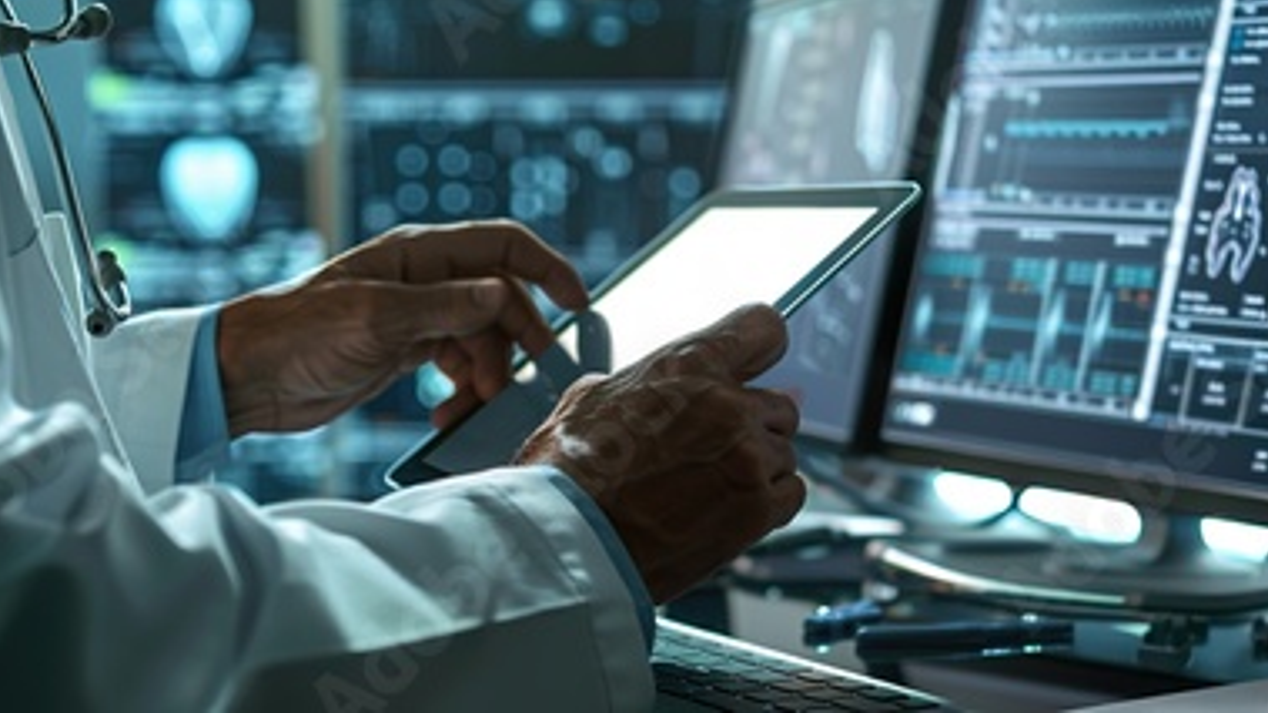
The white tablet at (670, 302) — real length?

0.25 metres

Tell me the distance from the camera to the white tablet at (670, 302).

1.39 metres

